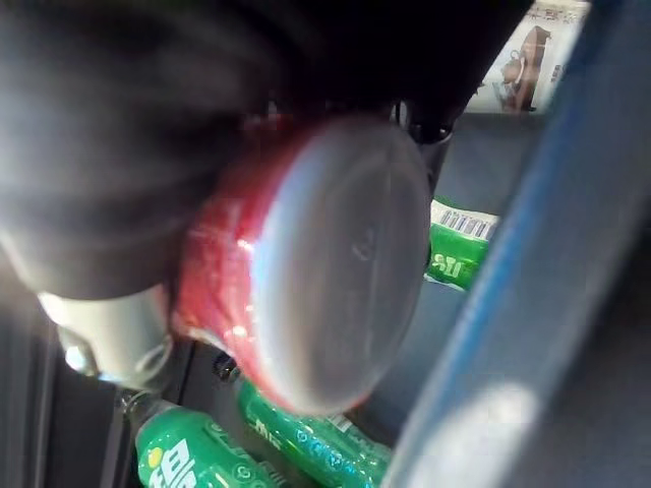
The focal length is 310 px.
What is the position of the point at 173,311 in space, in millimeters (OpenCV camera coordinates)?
(-32, 13, 69)

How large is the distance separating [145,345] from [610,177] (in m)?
0.091

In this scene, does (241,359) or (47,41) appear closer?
(47,41)

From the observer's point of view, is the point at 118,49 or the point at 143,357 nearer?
the point at 118,49

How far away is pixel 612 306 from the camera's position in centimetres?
4.7

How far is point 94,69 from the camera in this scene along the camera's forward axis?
3.9 cm

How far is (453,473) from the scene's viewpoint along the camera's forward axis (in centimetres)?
6.1

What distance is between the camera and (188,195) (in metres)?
0.056

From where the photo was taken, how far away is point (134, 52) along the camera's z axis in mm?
39

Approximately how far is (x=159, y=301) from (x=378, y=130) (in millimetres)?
58

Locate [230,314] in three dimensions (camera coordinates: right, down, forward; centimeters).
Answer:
(-1.7, 1.2, 6.1)

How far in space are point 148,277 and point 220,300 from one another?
15 mm

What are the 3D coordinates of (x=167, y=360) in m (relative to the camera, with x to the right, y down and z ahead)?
(-0.036, 0.025, 0.074)

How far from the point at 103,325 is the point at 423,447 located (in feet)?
0.233

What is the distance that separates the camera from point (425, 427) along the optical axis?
65 millimetres

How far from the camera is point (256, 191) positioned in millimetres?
55

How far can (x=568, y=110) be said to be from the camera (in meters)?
0.052

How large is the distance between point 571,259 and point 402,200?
0.032 meters

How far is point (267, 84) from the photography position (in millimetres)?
54

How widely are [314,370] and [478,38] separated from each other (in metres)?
0.079
